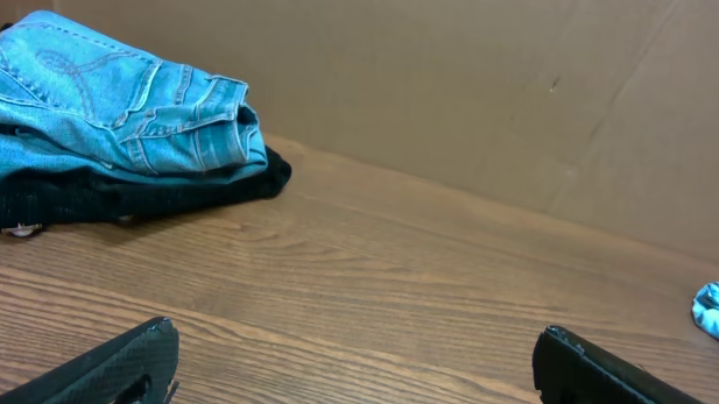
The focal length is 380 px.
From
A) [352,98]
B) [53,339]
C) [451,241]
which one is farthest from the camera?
[352,98]

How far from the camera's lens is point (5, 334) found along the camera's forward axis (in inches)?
9.15

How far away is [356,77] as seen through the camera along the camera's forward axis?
0.559 m

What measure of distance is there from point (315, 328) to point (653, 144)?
0.620 m

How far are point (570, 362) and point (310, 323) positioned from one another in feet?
0.831

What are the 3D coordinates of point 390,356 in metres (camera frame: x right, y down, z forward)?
(0.026, 0.126, 0.305)

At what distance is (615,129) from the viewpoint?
1.942ft

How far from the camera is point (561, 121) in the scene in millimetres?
586

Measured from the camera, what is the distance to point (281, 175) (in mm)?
446

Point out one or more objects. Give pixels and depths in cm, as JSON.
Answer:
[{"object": "plain tan cardboard wall", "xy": [452, 90], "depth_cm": 56.5}]

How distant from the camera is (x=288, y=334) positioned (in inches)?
11.57

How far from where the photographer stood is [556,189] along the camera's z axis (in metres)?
0.642

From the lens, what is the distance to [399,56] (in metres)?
0.543

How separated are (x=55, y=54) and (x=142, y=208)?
20.9cm

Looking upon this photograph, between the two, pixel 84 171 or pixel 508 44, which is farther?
pixel 508 44

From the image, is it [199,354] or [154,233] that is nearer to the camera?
[199,354]

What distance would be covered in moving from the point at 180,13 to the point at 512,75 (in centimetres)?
47.8

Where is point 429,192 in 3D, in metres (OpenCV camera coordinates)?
(0.110, -0.014, 0.596)
